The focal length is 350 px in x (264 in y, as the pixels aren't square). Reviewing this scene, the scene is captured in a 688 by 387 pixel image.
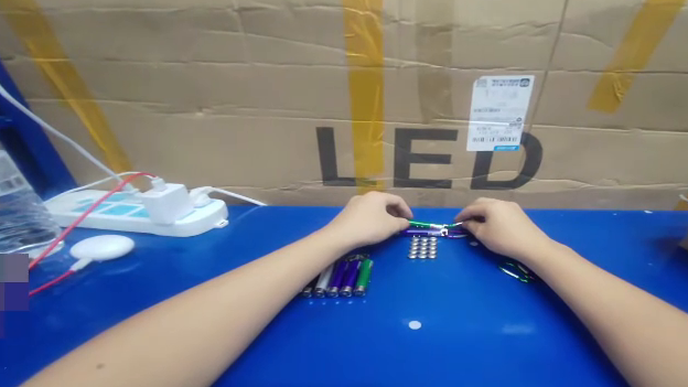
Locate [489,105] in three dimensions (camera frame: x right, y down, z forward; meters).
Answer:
(0.196, -0.156, 0.452)

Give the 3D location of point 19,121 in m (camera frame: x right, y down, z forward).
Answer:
(-0.413, -0.120, 0.545)

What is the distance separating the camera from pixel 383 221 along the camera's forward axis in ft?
1.275

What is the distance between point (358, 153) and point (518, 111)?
235 mm

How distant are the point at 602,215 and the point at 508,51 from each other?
1.184 feet

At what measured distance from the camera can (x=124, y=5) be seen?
1.487 ft

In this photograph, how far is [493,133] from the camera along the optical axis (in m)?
0.471

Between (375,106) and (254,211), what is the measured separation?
29.4cm

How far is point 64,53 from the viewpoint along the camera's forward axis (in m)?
0.496

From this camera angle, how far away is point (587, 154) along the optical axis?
46.9 centimetres

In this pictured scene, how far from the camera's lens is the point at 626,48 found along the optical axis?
1.248ft

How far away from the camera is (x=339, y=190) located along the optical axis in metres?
0.559

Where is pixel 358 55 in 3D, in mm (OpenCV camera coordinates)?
(21, -220, 442)

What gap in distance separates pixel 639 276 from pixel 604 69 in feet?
1.099

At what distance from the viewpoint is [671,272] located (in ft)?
1.115

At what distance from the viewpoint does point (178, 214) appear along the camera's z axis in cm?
48.7

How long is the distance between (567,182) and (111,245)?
624mm
